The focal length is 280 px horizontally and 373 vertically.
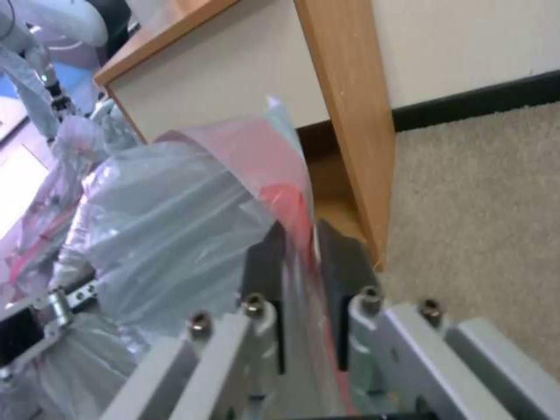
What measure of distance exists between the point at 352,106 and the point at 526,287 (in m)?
0.342

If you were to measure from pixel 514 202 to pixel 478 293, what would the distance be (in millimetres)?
154

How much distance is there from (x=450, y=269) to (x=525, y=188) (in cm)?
18.0

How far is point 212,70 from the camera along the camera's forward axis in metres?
0.404

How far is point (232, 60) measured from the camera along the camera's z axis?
1.262 ft

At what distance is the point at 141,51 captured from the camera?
0.397m

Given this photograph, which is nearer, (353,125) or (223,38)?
(223,38)

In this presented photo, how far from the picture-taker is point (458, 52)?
0.618 meters

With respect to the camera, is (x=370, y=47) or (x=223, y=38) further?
(x=370, y=47)

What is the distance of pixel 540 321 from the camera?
15.94 inches

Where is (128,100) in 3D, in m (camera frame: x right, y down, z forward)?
(-0.261, -0.144, 0.486)

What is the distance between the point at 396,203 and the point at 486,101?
269 millimetres

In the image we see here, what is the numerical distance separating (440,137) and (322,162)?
274mm

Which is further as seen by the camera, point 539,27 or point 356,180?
point 539,27

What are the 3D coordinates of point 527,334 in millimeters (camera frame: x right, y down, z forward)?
(355, 133, 404)

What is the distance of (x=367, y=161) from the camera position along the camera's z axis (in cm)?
49.3

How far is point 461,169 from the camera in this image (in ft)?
1.932

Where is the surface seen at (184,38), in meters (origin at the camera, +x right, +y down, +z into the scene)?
(-0.129, -0.175, 0.379)

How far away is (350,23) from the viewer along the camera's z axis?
1.501 ft

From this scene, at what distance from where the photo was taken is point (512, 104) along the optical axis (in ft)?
1.987

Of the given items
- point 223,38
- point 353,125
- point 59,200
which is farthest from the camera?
point 59,200

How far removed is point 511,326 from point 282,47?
0.448 m

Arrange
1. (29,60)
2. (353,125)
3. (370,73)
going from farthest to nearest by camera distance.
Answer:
(29,60) > (370,73) > (353,125)
